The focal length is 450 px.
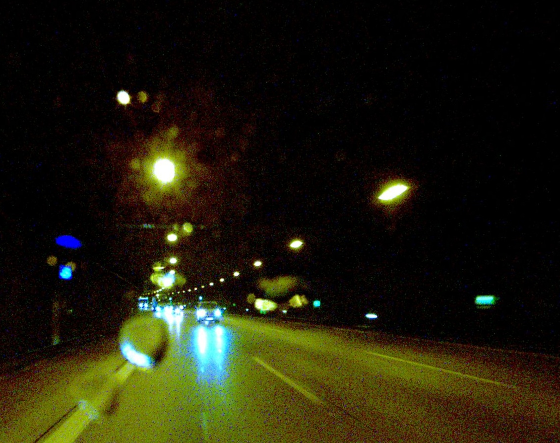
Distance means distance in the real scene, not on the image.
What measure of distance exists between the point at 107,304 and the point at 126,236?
988 centimetres

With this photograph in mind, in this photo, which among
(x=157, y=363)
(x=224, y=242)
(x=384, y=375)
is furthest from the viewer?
(x=224, y=242)

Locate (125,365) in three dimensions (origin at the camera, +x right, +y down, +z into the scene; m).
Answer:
(-4.40, 4.04, 12.09)

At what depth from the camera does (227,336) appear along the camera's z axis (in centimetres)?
2272

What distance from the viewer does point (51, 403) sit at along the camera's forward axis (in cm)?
715

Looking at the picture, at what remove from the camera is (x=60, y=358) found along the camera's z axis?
1348 cm

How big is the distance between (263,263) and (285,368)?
2424cm

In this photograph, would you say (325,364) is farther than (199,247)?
No

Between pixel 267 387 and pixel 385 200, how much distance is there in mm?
8954

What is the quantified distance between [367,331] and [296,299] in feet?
60.3

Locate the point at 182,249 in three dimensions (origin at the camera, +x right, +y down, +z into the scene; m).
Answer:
(-5.95, 1.59, 27.46)

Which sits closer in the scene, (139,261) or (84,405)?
(84,405)

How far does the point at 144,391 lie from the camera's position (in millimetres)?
8259

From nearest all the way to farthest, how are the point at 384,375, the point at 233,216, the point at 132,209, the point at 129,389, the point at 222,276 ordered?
the point at 129,389, the point at 384,375, the point at 132,209, the point at 233,216, the point at 222,276

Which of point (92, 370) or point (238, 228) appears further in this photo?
point (238, 228)

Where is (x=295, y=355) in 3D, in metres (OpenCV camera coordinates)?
(0.51, 4.10, 13.90)

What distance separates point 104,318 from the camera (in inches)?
1092

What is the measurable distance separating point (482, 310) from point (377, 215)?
5.10m

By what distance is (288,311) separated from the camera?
4528 cm

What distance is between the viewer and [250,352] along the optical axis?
49.5ft

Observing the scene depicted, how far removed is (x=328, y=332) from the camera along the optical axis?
2415cm

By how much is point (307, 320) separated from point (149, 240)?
57.8 feet

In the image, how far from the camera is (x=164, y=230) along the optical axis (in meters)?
20.3
